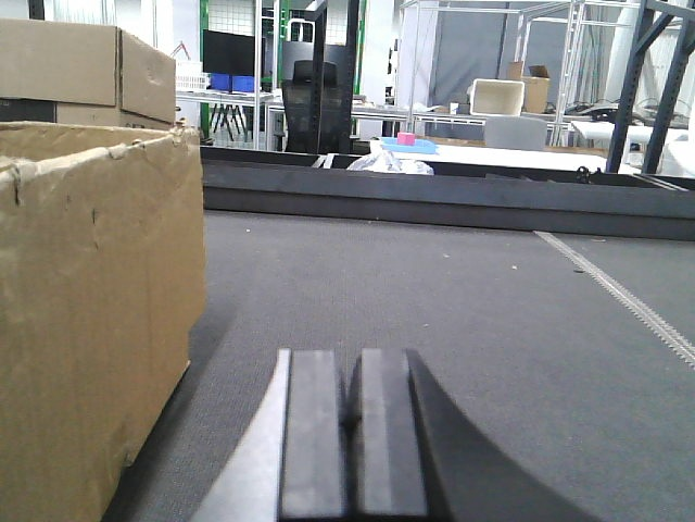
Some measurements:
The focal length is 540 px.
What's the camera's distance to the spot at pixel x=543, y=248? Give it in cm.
85.3
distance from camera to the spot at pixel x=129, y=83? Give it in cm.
97.2
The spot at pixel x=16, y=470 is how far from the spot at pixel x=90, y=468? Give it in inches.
2.8
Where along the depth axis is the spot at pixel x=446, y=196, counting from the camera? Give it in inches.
37.4
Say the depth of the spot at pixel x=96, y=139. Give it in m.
0.393
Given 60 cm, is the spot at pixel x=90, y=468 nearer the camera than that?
yes
